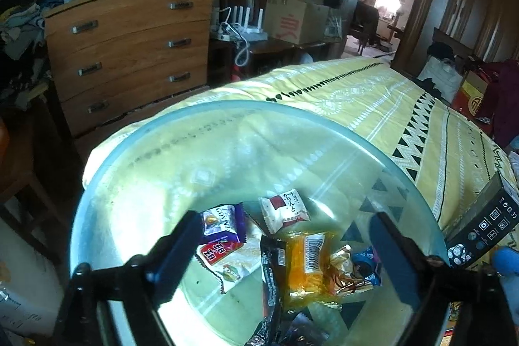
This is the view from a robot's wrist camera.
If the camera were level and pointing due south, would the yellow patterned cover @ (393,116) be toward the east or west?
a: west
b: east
a
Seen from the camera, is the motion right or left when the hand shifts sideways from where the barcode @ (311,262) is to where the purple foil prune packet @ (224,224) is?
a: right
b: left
b
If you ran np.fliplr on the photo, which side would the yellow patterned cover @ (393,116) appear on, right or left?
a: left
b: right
a
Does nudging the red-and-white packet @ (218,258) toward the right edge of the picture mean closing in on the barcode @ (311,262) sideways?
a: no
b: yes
b
